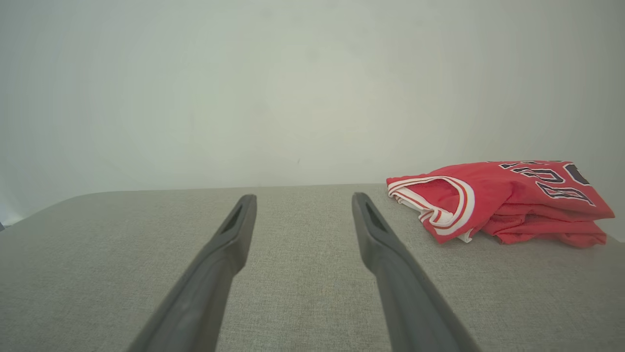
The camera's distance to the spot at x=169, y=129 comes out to 0.65 m.
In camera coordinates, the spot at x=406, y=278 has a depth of 0.07 m.
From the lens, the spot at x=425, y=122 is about 0.58 m away.
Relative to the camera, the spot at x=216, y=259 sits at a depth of 0.07 m.
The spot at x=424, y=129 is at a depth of 0.59 m.
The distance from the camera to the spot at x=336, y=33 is 0.52 m.
